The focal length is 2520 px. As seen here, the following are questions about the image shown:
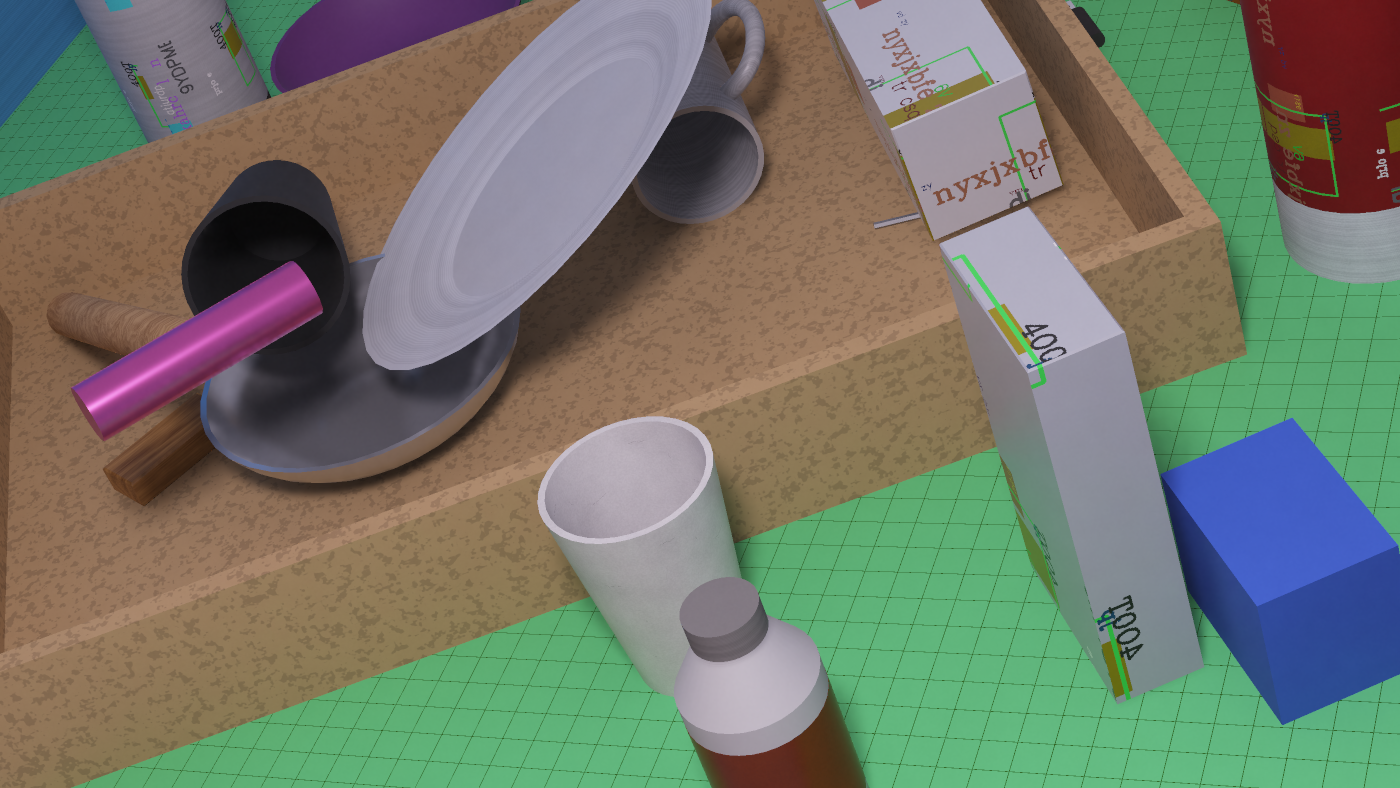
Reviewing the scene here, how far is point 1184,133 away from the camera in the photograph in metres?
1.252

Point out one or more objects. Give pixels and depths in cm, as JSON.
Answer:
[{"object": "cup", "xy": [651, 561], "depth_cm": 99.2}]

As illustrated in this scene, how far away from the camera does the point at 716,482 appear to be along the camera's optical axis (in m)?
1.006

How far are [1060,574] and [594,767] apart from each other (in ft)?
0.685

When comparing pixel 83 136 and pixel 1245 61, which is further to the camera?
pixel 83 136

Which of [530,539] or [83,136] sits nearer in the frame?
[530,539]

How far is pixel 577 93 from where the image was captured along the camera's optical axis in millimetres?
1269

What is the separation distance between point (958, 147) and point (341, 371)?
1.104 ft

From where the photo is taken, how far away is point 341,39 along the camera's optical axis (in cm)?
154.7

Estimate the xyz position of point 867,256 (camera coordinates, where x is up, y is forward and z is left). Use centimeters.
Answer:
(6.8, 124.5, -8.3)

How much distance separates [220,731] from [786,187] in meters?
0.411

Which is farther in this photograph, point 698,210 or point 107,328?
point 698,210

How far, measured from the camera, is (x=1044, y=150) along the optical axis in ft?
3.991

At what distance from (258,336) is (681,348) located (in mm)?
229

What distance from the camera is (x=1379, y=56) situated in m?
1.050

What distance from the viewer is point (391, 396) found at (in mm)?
1264

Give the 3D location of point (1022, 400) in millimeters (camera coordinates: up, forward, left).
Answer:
(-2, 909, -116)

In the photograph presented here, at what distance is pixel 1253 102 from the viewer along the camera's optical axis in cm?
125.5
